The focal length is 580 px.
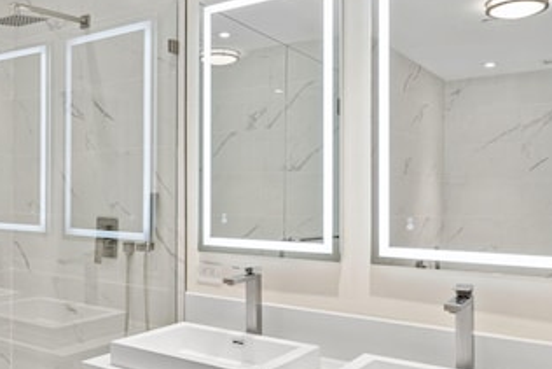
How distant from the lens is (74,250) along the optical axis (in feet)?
6.80

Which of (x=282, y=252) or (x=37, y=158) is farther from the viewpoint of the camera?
(x=282, y=252)

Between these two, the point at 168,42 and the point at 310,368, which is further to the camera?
the point at 168,42

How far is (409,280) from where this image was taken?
2.03 m

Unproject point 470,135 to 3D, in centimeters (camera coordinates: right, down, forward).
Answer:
(60, -15, 196)

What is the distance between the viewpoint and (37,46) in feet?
6.33

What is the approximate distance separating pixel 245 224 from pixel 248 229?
0.03 m

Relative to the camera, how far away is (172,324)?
243 centimetres

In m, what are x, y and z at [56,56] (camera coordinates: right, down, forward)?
(-0.78, -0.46, 2.00)

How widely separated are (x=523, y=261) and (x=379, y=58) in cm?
79

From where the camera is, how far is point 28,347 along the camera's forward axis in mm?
1890

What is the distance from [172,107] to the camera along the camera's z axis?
2.51 meters

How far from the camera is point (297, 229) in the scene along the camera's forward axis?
224 centimetres

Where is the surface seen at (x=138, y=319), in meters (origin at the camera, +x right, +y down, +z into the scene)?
(-0.56, 0.55, 2.31)

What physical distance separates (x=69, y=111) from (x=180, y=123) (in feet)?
1.92

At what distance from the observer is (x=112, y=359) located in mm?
1951

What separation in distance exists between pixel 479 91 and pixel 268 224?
2.85 feet

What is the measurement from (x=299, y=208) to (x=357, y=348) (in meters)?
0.54

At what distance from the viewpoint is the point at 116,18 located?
2259mm

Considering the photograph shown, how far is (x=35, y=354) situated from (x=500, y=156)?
1.65 meters
